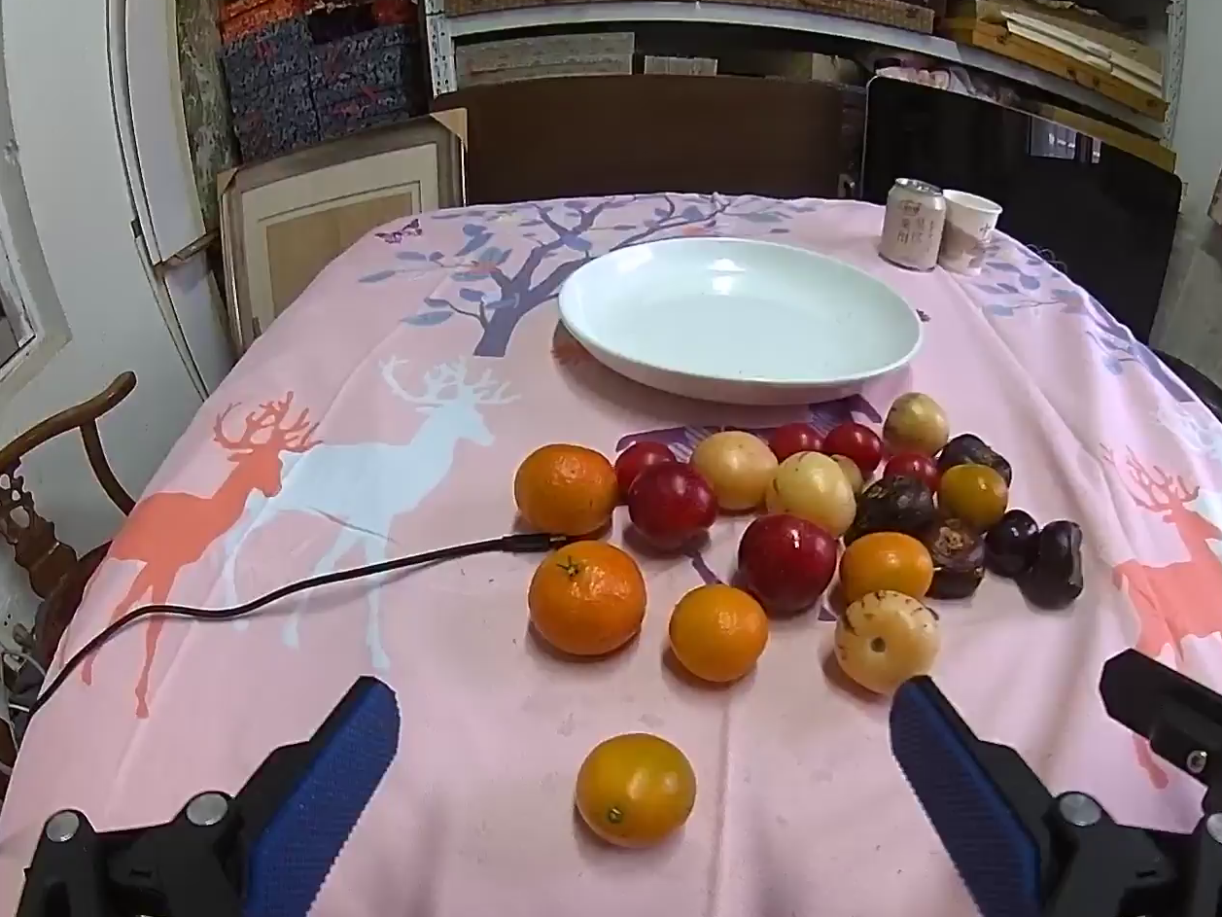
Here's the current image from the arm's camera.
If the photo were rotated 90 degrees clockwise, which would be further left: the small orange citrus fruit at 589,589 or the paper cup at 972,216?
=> the small orange citrus fruit
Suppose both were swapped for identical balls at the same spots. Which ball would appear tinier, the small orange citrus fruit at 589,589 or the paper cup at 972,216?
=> the paper cup
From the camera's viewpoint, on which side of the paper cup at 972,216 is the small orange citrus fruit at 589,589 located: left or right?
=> left
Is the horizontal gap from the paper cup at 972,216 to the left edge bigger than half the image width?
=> yes
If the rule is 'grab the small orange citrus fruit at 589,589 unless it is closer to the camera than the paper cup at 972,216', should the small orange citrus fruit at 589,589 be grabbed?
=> no
